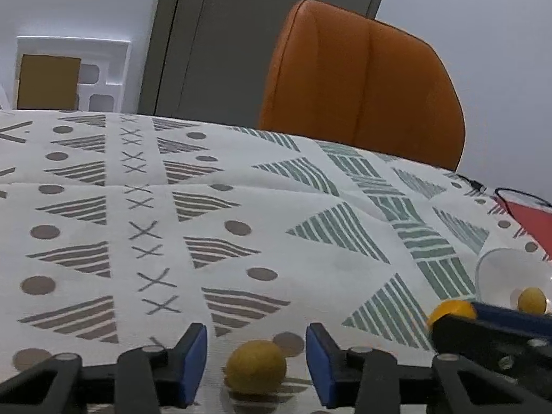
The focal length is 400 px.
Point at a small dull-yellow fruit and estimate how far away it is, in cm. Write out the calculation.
Position in the image: (256, 367)
Endpoints: (224, 369), (286, 369)
Apparent size = 286 - 224 = 62 px
Actual size ~ 2.8 cm
Distance = focal length * actual size / apparent size = 400 * 2.8 / 62 = 18.1 cm
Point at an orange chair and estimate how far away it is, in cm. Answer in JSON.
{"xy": [360, 88], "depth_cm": 70.4}
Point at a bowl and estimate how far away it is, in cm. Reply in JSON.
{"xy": [507, 265], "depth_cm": 28.2}
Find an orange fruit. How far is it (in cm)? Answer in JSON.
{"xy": [451, 310], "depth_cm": 15.7}
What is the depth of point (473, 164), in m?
1.07
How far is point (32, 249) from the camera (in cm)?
20.1
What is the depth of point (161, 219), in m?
0.26
